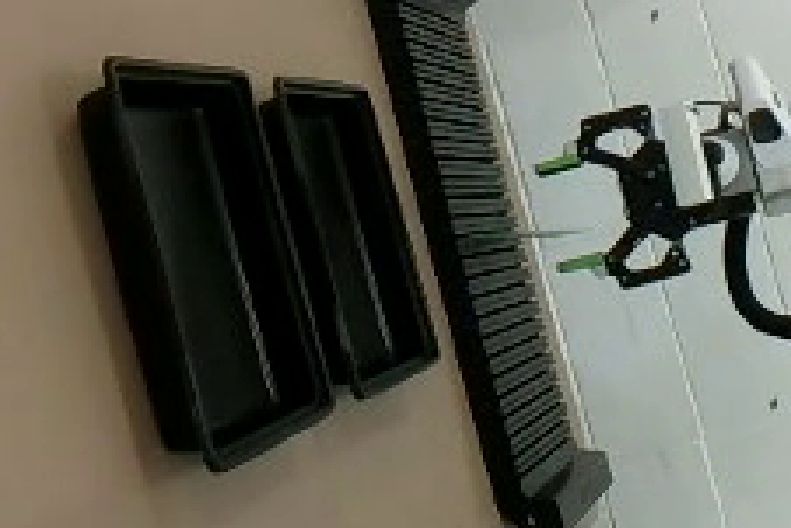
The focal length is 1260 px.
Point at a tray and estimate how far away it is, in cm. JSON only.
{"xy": [215, 291], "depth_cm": 62.7}
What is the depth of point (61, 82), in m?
0.54
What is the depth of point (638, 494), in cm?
214.7
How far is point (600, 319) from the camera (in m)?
2.17
